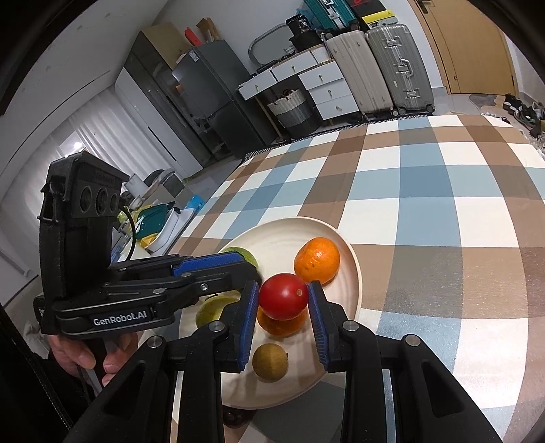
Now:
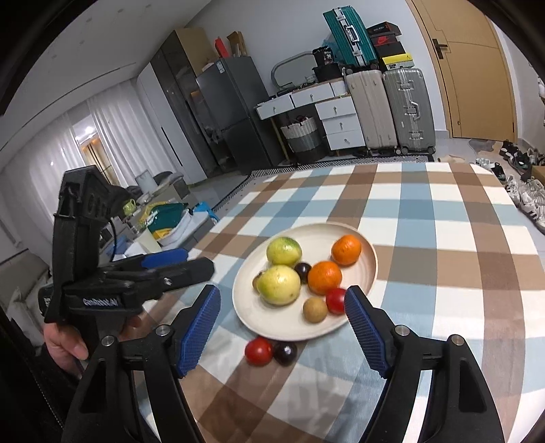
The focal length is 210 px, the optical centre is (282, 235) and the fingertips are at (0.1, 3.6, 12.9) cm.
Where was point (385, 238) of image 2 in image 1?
[381, 232]
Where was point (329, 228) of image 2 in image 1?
[298, 224]
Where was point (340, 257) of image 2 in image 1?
[305, 276]
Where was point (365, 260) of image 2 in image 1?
[346, 274]
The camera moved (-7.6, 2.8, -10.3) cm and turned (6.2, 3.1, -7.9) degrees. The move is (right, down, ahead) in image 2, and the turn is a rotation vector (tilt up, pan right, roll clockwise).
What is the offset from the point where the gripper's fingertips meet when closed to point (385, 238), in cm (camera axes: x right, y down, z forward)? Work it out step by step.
Match in image 1: (381, 232)
Lens distortion: small
With the camera's turn undone = (381, 232) rotated by (-6.2, -3.1, 7.9) degrees = (366, 267)
Disparity in y = 267 − 238 = 29 px
Pixels from centre = 267 − 235 = 32 px
Depth = (focal length × move down − pixels from centre × move ahead) / disparity = (210 × 2.8 − 32 × (-10.3)) / 29 = (588 − (-329.6)) / 29 = 917.6 / 29 = 31.6 cm
Right of the camera ≈ 16.9 cm
Down from the camera ≈ 0.5 cm
Offset = (right, down, depth) − fingertips = (16.9, 0.5, 31.6) − (0.1, 3.6, 12.9) = (16.8, -3.1, 18.7) cm
Between the fingers? no
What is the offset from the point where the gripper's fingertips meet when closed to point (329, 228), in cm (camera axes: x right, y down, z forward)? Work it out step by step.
Match in image 1: (298, 224)
Lens distortion: small
With the camera's turn undone = (298, 224) rotated by (-6.2, -3.1, 7.9) degrees = (286, 248)
Disparity in x = 286 − 329 = -43 px
Pixels from centre = 286 − 282 = 4 px
Depth = (focal length × move right − pixels from centre × move ahead) / disparity = (210 × (-7.6) − 4 × (-10.3)) / (-43) = (-1596 − (-41.2)) / (-43) = -1554.8 / (-43) = 36.2 cm
Right of the camera ≈ 8.3 cm
Down from the camera ≈ -1.2 cm
Offset = (right, down, depth) − fingertips = (8.3, -1.2, 36.2) − (0.1, 3.6, 12.9) = (8.2, -4.8, 23.3) cm
Between the fingers? no
